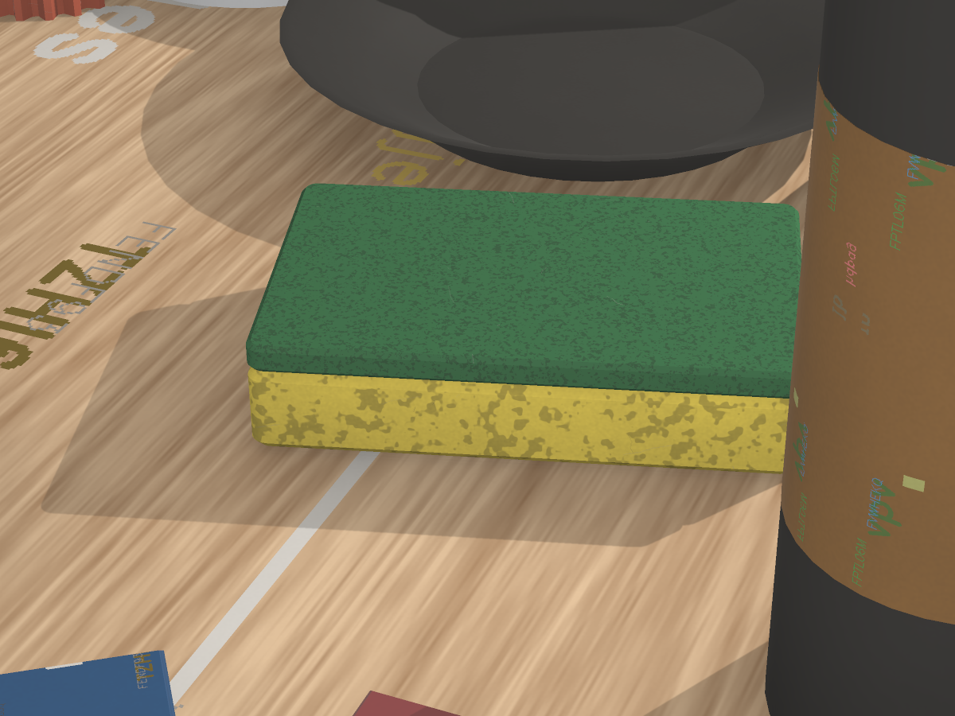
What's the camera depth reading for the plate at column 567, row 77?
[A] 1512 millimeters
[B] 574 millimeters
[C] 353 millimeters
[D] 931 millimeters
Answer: B
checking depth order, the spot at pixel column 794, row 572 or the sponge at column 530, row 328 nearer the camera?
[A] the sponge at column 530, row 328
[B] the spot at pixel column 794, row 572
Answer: B
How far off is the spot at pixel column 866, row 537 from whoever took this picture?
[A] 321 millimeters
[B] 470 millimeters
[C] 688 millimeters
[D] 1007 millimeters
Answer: A
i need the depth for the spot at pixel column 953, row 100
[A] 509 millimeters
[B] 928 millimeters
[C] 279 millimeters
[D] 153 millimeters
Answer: C
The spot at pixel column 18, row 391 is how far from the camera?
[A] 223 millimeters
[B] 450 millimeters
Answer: B
